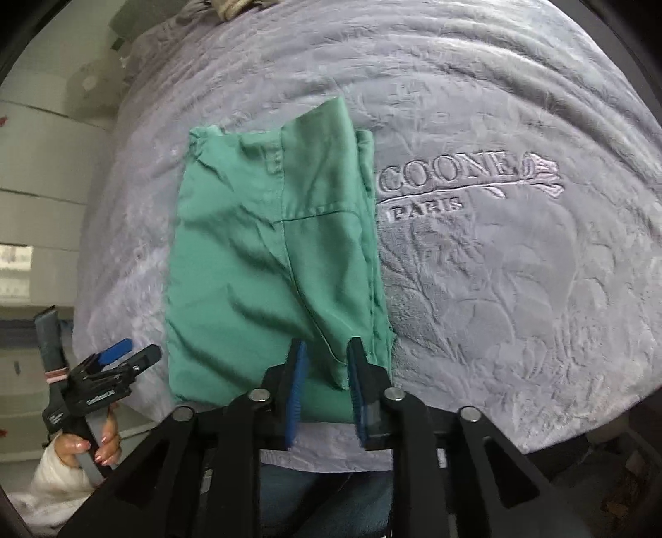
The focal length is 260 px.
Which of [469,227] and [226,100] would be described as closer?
[469,227]

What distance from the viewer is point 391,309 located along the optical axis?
0.582ft

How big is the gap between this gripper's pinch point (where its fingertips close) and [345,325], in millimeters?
23

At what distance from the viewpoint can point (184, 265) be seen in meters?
0.237

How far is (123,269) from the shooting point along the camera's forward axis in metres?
0.404

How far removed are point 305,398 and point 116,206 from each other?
2.054 ft

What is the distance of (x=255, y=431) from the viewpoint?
0.064m

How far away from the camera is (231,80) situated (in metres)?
0.313

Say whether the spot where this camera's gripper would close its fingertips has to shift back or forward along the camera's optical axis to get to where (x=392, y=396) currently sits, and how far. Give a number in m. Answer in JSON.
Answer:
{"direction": "back", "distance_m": 0.054}

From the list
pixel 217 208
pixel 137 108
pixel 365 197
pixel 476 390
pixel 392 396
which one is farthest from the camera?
pixel 137 108

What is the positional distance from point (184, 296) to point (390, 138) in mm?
251

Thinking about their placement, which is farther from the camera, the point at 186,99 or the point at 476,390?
the point at 186,99

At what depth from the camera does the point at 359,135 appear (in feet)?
0.671

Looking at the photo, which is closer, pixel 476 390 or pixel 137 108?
pixel 476 390

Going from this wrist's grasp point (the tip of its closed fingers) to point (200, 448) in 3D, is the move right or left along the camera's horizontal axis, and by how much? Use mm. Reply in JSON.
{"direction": "left", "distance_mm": 39}

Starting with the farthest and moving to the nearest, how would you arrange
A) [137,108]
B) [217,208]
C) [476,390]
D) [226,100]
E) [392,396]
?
1. [137,108]
2. [226,100]
3. [217,208]
4. [476,390]
5. [392,396]

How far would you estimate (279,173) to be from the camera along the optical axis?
20.9cm

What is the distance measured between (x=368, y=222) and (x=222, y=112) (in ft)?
1.064

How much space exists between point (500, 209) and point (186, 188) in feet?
1.067

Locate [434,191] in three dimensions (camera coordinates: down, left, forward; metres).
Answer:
(-0.071, -0.090, 0.179)

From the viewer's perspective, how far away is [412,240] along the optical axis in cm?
17.7

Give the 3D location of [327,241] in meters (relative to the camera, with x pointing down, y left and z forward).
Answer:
(-0.025, -0.004, 0.164)

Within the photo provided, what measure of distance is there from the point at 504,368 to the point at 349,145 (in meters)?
0.193

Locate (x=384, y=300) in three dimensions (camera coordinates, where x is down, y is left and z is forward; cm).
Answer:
(1.4, -4.4, 17.2)

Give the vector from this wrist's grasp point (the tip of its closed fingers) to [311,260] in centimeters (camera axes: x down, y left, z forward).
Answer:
(-5.0, 0.7, 3.8)

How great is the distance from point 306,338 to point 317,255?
0.054 meters

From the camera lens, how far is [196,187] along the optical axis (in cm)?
25.5
